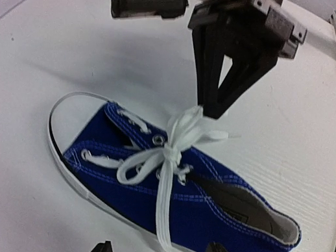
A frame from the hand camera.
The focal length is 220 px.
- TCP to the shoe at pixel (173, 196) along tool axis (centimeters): 7.2
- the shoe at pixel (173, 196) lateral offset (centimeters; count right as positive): +0.9
